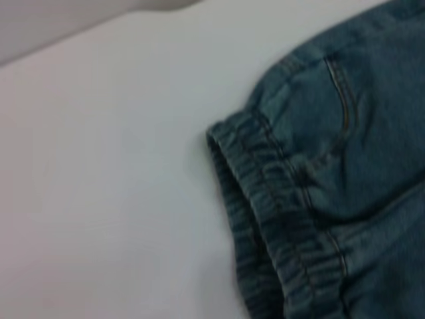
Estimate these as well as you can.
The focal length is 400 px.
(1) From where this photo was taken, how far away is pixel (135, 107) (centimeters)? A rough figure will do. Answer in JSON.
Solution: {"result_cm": 37}
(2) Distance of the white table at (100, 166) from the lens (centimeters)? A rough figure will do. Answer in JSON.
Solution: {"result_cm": 35}
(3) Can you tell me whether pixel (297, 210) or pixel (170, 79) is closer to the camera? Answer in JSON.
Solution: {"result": "pixel (297, 210)"}
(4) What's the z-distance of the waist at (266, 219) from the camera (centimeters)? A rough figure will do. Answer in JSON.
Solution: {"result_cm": 30}
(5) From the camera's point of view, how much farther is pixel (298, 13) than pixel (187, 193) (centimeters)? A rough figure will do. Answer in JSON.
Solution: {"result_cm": 5}
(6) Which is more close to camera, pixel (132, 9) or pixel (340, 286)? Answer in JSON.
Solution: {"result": "pixel (340, 286)"}
